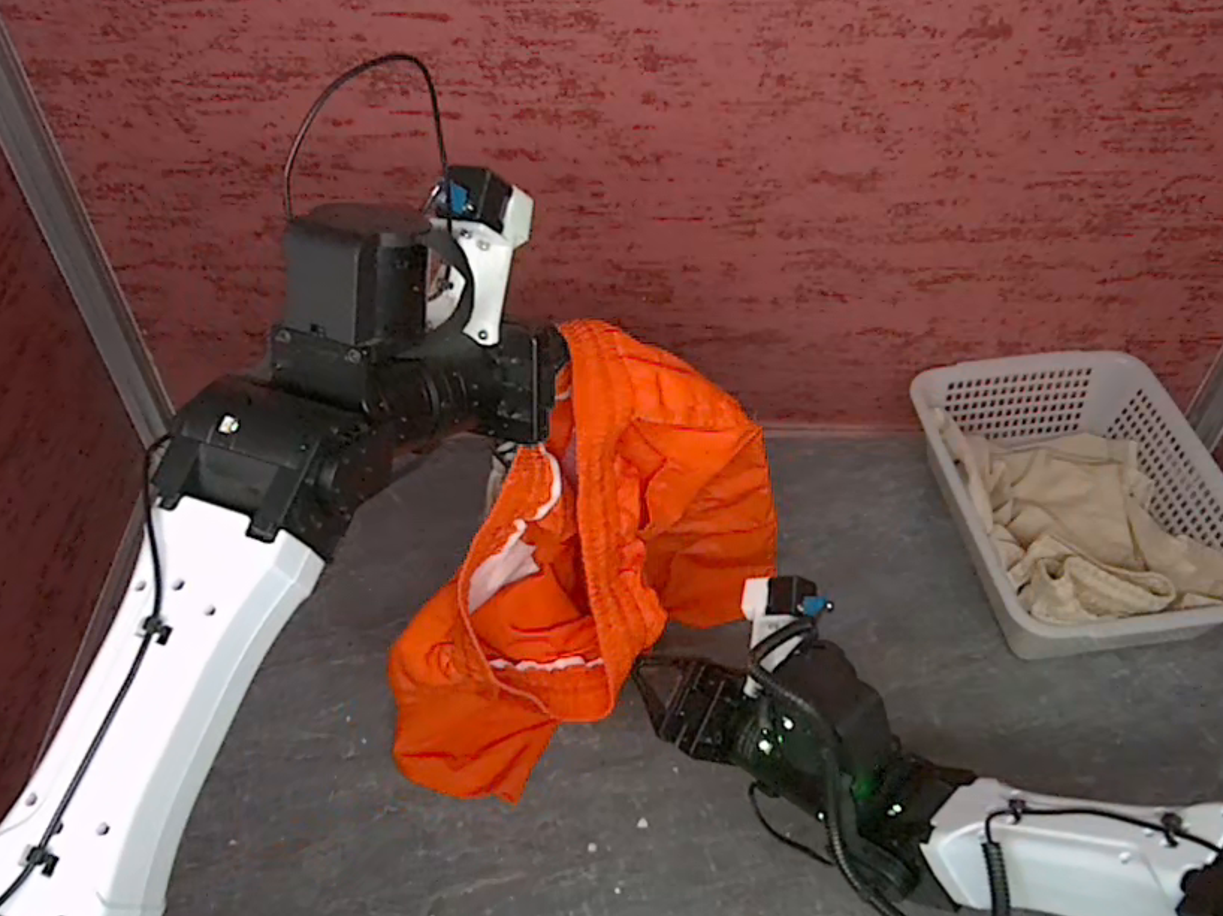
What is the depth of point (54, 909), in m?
0.413
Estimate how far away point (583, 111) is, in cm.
96.6
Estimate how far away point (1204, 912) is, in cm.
47.6
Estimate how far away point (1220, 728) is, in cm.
100.8
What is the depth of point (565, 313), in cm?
113.2
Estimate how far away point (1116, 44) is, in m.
0.922
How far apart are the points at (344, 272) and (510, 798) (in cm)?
57.6
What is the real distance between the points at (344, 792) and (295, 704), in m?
0.108
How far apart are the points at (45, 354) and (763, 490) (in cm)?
70.4
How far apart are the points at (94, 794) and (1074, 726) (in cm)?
85.5
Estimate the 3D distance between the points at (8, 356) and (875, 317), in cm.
83.7
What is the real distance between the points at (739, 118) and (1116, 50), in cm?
32.4
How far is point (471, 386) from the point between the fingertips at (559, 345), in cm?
12.7
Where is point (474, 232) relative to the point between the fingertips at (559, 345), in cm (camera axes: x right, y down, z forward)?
-3.9, -4.1, -11.4
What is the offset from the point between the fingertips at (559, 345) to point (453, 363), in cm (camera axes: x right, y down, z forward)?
-4.9, 3.1, -12.0
